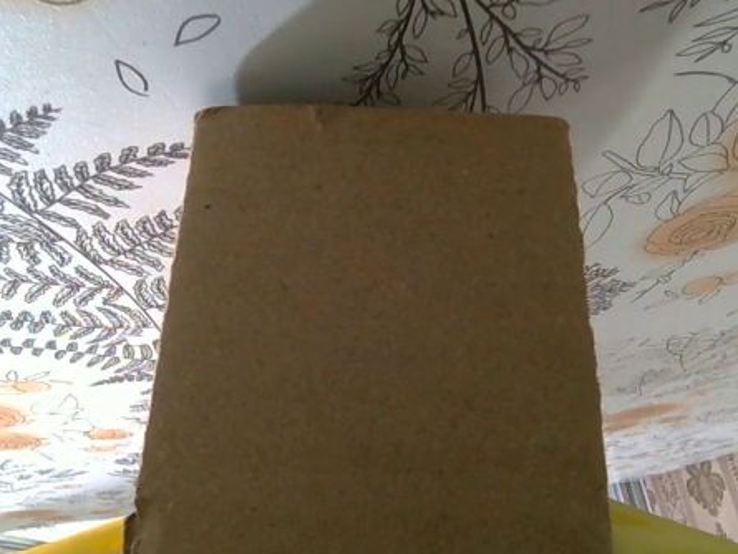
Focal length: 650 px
estimated depth of the spot at pixel (213, 506) - 6.6 cm
range the spot at pixel (305, 430) to the spot at pixel (443, 17) - 5.4 cm
the spot at pixel (642, 549) depth - 7.2 cm
sensor-to-spot at pixel (111, 262) distance - 12.9 cm
the spot at pixel (524, 521) depth value - 6.7 cm
distance from the spot at pixel (642, 549) to the spot at pixel (524, 521) - 1.6 cm
